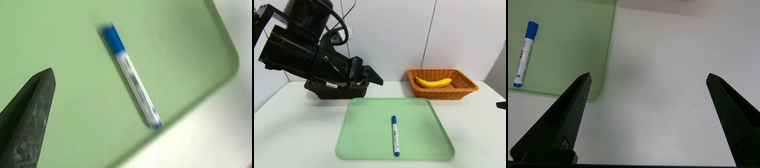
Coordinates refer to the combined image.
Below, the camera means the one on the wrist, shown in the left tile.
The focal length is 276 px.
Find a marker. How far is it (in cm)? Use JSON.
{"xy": [131, 76], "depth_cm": 34.6}
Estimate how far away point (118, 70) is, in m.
0.354
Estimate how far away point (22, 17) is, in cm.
30.9
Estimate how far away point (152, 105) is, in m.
0.355
